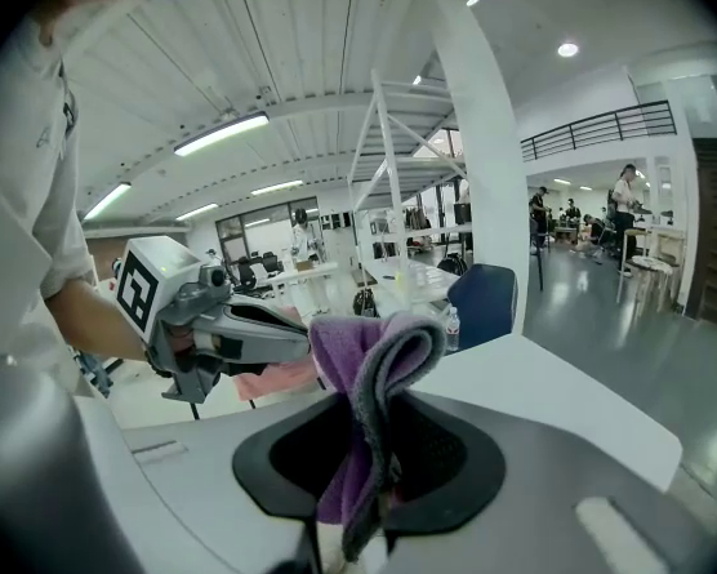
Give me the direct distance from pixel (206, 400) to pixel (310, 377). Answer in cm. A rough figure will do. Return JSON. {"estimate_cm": 110}
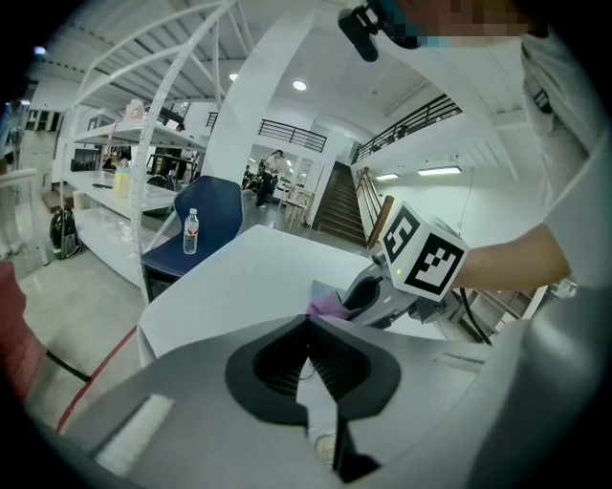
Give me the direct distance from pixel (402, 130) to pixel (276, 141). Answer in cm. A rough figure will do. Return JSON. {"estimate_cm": 411}
